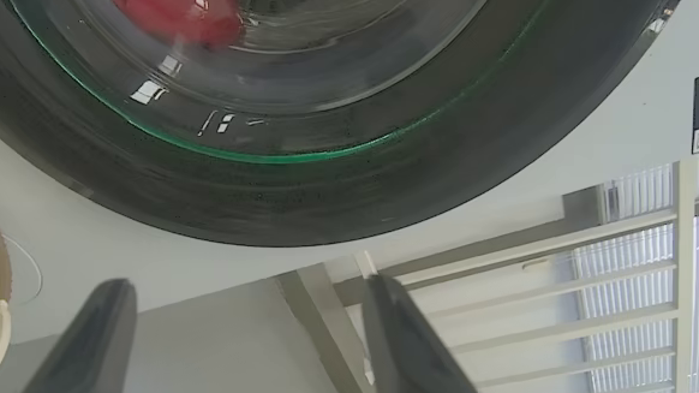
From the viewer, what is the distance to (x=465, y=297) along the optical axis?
2002 mm

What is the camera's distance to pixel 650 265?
1759mm

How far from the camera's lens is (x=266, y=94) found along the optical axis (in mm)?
443

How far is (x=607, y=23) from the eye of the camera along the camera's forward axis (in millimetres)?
373

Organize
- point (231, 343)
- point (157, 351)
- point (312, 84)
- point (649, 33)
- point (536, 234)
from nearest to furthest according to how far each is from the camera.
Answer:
point (649, 33), point (312, 84), point (157, 351), point (231, 343), point (536, 234)

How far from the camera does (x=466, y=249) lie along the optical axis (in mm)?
1933

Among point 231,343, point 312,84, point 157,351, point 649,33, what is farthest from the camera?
point 231,343

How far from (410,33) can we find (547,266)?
5.283 feet

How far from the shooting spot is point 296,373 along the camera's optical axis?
61.47 inches

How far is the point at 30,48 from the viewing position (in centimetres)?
36.3

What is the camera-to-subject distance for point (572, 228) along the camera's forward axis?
185.2 centimetres

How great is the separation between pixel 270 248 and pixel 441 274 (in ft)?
5.031

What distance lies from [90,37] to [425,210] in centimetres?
26.5

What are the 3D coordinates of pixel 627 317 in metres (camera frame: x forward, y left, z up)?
(1.877, -0.818, -0.368)

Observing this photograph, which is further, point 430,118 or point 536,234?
point 536,234

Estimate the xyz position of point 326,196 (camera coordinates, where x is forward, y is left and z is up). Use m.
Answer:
(0.438, 0.018, -0.001)

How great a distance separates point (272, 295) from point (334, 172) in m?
1.223

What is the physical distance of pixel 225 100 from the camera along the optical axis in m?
0.436

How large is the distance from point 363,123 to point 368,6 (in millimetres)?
91

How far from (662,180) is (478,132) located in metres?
1.495

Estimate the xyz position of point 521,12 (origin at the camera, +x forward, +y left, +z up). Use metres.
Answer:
(0.382, -0.101, 0.109)

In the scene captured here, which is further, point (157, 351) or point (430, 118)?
point (157, 351)

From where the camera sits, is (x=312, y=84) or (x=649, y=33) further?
(x=312, y=84)
